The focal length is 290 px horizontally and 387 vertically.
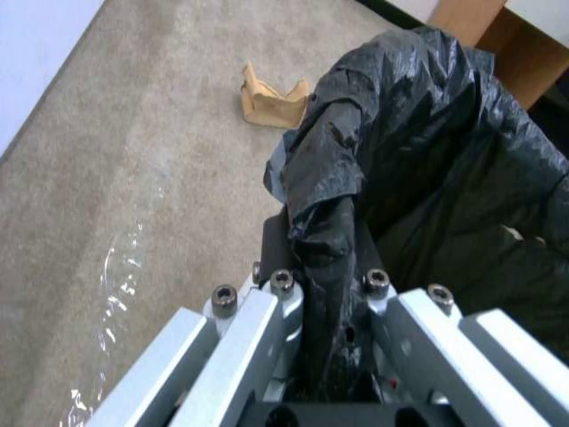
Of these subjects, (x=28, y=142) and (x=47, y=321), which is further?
(x=28, y=142)

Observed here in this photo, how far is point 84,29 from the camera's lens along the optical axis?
0.579 m

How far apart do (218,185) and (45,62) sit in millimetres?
319

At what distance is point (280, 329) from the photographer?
0.289 feet

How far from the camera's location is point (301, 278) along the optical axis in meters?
0.102

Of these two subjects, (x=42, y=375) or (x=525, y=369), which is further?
(x=42, y=375)

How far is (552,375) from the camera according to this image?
63mm

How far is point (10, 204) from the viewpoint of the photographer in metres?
0.408

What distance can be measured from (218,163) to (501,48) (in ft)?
4.798

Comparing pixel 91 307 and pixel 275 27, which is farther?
pixel 275 27

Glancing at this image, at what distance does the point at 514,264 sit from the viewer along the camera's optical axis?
199mm

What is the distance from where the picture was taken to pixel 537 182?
181mm

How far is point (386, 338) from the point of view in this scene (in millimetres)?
91

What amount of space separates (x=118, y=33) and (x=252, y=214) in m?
0.439

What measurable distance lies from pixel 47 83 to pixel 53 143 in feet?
0.283

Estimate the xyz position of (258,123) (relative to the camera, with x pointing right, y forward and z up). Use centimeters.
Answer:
(-6.1, 66.9, 15.4)

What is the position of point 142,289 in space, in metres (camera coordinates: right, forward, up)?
(-0.209, 0.423, -0.085)
